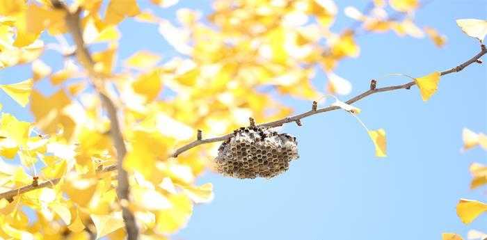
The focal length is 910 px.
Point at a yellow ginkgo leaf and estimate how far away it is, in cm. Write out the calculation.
Pixel: (174, 214)
Edge pixels: (159, 232), (188, 198)
Size in the image = √((188 − 159)² + (232 − 198)²) = 45 px
Physical size ≈ 5.5 cm
Distance = focal length × physical size ÷ size in the image = 910 × 5.5 ÷ 45 = 111.2 cm
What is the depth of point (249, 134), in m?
1.453
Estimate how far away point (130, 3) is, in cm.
100.3
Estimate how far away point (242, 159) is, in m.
1.459
